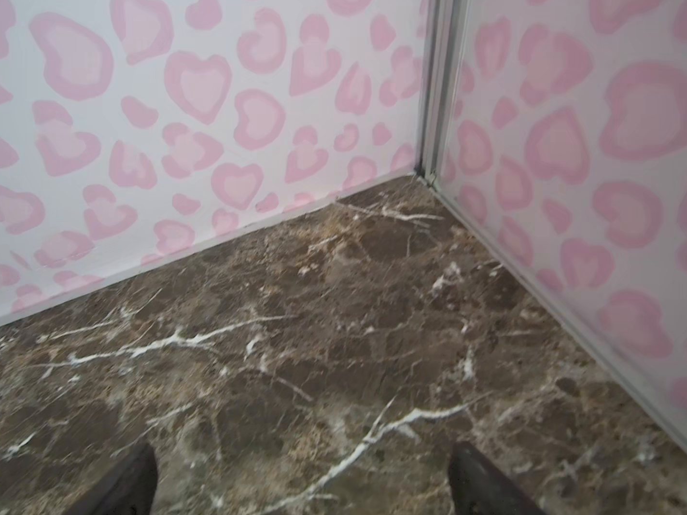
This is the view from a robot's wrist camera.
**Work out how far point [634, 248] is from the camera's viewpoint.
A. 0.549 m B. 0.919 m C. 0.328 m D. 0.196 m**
C.

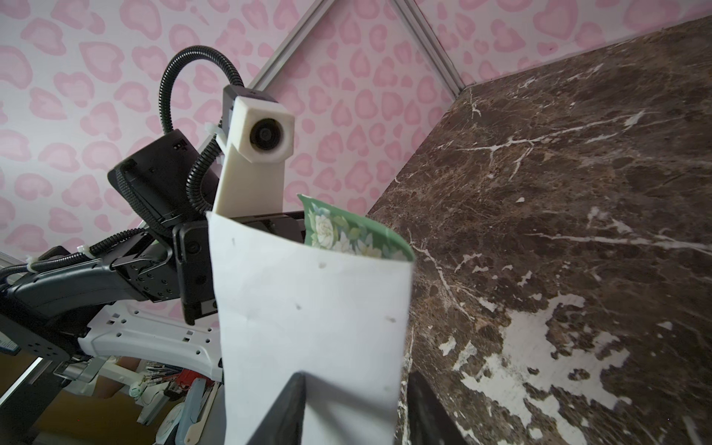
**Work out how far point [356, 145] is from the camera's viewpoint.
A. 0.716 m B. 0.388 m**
A.

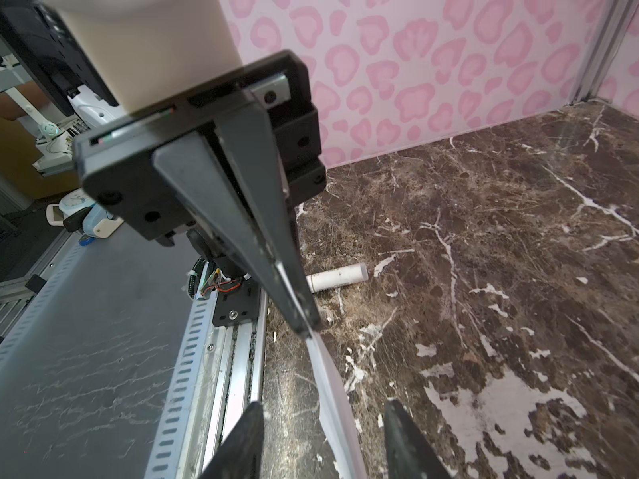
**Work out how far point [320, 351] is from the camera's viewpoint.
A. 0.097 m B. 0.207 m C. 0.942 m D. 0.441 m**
A.

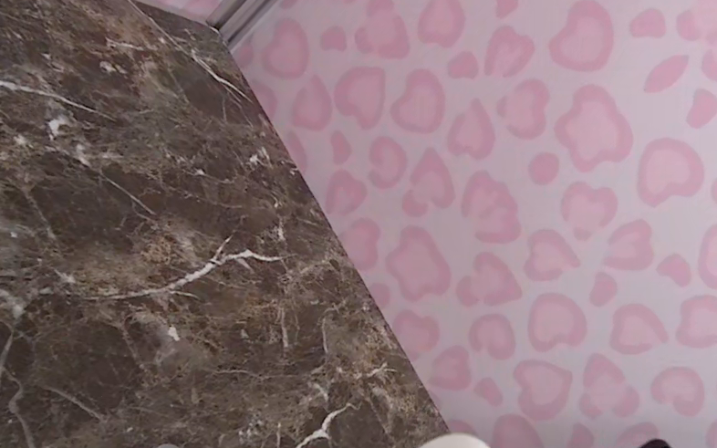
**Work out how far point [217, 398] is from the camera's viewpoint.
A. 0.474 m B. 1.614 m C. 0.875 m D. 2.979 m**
A.

